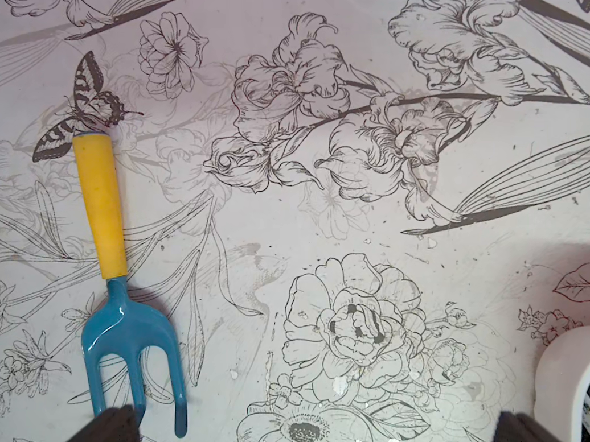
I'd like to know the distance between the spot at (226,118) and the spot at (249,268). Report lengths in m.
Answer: ~0.111 metres.
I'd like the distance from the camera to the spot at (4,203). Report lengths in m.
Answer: ~0.321 metres.
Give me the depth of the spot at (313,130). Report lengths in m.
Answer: ~0.296 metres.
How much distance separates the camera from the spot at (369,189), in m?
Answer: ~0.290 metres.
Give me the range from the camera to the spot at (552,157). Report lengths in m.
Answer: ~0.275 metres.
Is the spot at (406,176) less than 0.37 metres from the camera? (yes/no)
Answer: Yes.
